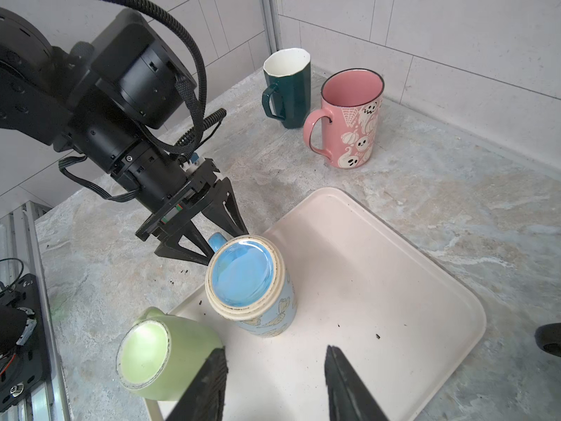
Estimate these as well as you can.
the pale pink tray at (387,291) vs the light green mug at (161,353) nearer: the light green mug
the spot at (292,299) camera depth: 272 mm
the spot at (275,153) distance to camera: 483 mm
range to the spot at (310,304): 311 mm
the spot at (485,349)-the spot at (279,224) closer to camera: the spot at (485,349)
